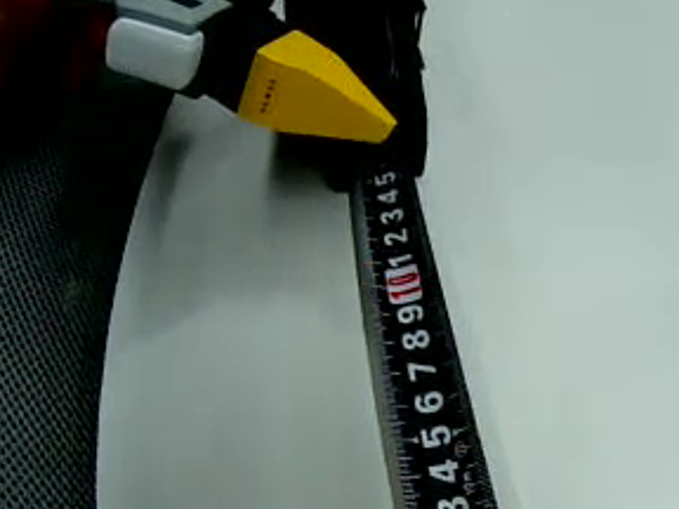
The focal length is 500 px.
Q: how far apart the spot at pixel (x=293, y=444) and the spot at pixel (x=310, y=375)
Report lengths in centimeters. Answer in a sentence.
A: Between the spot at pixel (x=293, y=444) and the spot at pixel (x=310, y=375), the distance is 2.3 centimeters.
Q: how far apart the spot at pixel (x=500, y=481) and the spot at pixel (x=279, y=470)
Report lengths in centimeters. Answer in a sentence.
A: Between the spot at pixel (x=500, y=481) and the spot at pixel (x=279, y=470), the distance is 6.7 centimeters.
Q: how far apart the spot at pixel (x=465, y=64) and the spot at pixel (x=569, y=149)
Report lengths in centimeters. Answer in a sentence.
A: Between the spot at pixel (x=465, y=64) and the spot at pixel (x=569, y=149), the distance is 7.8 centimeters.
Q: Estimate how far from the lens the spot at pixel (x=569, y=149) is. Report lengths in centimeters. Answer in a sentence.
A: In this image, the depth of the spot at pixel (x=569, y=149) is roughly 18.5 centimeters.
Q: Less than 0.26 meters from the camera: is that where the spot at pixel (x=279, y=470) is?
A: Yes
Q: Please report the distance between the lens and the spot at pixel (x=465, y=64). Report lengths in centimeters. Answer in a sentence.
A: From where the picture was taken, the spot at pixel (x=465, y=64) is about 23.4 centimeters away.
